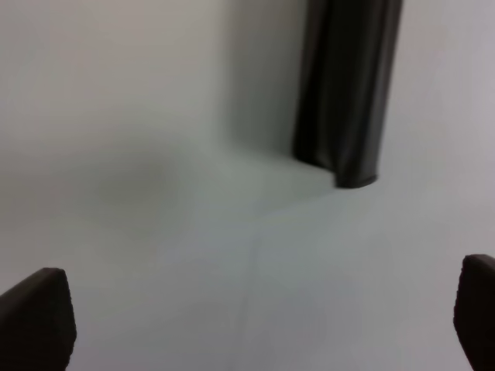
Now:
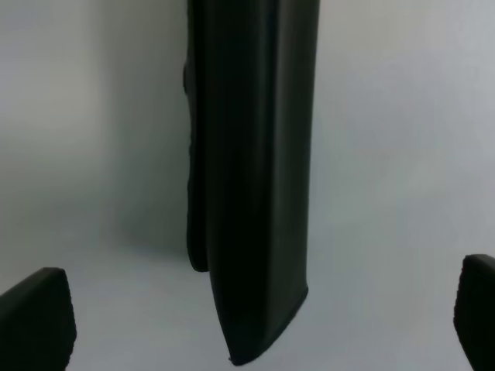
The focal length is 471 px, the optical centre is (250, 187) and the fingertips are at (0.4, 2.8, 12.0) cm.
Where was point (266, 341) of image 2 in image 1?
[357, 182]
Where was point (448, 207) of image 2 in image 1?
out of view
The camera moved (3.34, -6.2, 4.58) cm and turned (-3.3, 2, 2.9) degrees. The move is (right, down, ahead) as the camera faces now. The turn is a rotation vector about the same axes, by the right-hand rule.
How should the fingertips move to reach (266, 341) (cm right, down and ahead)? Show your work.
In image 1: (357, 182)
Lens distortion: small
Corrected for the turn = (357, 182) rotated by (3.3, -2, -2.9) degrees = (339, 150)
Disparity in y = 150 - 341 = -191 px
Pixels from centre = 150 - 187 = -37 px
Depth = (focal length * move down - pixels from centre * move ahead) / disparity = (471 * (-6.2) - (-37) * 4.58) / (-191) = (-2920.2 - (-169.46)) / (-191) = -2750.74 / (-191) = 14.4 cm
Right of the camera = (x - centre x) * depth / focal length = (266 - 250) * 14.4 / 471 = 0.5 cm
Down from the camera = (y - centre y) * depth / focal length = (341 - 187) * 14.4 / 471 = 4.7 cm
Offset = (right, down, depth) - fingertips = (0.5, 4.7, 14.4) - (0.4, 2.8, 12.0) = (0.1, 1.9, 2.4) cm
Is that point where the fingertips would close? no
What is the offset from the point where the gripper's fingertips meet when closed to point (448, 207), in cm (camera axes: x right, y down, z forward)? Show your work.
In image 1: out of view, so can't triangulate
Depth by eye ≈ 19.8 cm
Right of the camera = (x - centre x) * depth / focal length = (448 - 250) * 19.8 / 471 = 8.3 cm
Down from the camera = (y - centre y) * depth / focal length = (207 - 187) * 19.8 / 471 = 0.8 cm
Offset = (right, down, depth) - fingertips = (8.3, 0.8, 19.8) - (0.4, 2.8, 12.0) = (7.9, -2.0, 7.8) cm
Is that point where the fingertips would close? no
